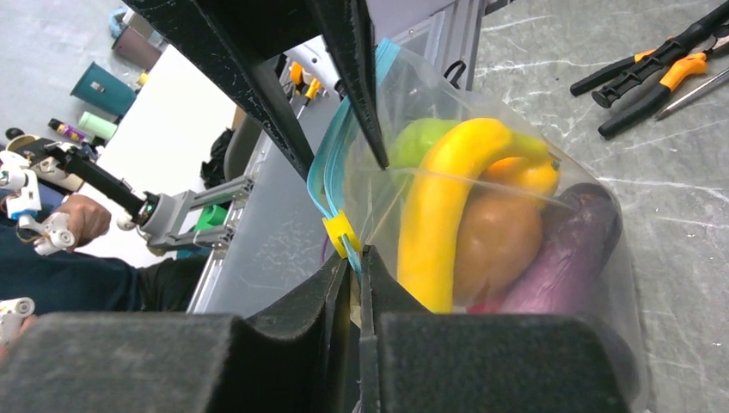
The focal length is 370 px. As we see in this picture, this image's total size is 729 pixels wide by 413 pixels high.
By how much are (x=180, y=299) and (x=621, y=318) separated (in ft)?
3.34

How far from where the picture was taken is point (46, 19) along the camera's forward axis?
90.87 inches

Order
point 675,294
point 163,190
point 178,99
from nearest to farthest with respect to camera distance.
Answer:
point 675,294 → point 163,190 → point 178,99

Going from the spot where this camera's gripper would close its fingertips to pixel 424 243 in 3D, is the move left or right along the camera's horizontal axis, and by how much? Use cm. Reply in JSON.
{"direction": "right", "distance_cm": 3.3}

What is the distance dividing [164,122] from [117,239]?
1204 millimetres

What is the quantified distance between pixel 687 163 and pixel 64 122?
291.6 centimetres

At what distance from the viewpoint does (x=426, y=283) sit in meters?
0.19

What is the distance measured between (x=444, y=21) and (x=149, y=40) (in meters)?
2.85

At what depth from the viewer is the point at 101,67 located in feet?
7.63

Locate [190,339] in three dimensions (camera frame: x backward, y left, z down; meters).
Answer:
(-0.032, 0.016, 0.012)

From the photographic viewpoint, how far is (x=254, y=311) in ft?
1.93

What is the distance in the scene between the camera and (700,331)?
243 mm

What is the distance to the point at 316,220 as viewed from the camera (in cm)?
59.0

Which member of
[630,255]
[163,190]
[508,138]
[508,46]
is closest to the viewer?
[508,138]

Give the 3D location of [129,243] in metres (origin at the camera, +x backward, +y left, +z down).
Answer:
(-1.497, 0.979, 0.155)

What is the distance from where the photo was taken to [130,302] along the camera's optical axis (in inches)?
39.97

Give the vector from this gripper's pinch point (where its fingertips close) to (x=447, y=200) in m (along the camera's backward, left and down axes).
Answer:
(-0.052, -0.047, -0.021)

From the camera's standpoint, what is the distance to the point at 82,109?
2.33 m

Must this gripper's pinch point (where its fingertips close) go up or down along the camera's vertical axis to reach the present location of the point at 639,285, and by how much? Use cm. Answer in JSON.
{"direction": "down", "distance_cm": 4.1}

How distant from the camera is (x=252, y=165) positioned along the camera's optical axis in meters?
0.87

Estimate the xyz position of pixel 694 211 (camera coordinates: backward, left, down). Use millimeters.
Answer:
(-275, -241, 5)

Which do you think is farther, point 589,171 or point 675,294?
point 589,171

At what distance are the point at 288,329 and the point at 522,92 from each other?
1.472ft

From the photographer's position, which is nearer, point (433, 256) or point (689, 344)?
point (433, 256)

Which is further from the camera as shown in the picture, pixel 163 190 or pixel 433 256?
pixel 163 190

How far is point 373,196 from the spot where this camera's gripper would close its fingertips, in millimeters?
47

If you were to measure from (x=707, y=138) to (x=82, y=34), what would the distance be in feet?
10.61
